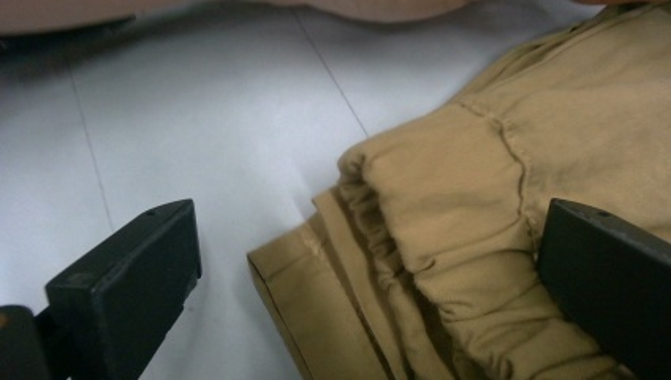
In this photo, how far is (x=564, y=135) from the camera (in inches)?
3.44

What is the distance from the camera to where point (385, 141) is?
0.268ft

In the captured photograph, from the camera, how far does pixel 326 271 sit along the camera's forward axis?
102mm

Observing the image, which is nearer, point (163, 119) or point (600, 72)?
point (600, 72)

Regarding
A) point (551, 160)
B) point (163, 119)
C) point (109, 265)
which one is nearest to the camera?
point (109, 265)

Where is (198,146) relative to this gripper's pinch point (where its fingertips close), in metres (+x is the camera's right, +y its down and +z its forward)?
(-0.058, -0.022, 0.011)

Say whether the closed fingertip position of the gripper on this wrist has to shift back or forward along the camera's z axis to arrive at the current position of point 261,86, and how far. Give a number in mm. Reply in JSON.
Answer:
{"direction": "forward", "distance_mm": 19}

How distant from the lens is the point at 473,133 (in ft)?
0.283

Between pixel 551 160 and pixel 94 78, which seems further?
pixel 94 78

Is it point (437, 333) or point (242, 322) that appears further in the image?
point (242, 322)

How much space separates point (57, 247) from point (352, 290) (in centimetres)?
9.7

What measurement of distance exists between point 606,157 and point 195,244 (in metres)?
0.106

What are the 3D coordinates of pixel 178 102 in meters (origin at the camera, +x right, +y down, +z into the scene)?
(-0.060, -0.033, 0.130)

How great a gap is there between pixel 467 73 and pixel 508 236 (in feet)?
0.256

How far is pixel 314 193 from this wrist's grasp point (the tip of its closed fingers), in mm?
17

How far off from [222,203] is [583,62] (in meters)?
0.121

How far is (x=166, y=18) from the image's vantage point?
0.144 m

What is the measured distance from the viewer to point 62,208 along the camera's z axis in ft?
0.383

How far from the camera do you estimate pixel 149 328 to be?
0.223ft

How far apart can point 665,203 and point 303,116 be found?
0.348ft

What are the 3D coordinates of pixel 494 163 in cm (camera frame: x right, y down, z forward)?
(3.9, -0.6, 8.4)

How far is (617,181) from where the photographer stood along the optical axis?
0.279ft

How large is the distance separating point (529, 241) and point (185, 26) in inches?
5.84

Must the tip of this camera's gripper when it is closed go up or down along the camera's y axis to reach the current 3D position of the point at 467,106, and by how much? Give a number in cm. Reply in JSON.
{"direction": "up", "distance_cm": 2.9}

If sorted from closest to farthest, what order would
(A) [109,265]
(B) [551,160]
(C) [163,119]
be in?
(A) [109,265]
(B) [551,160]
(C) [163,119]

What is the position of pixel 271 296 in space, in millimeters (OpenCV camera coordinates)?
(-19, 32, 101)

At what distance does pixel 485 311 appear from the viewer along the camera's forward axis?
0.245 feet
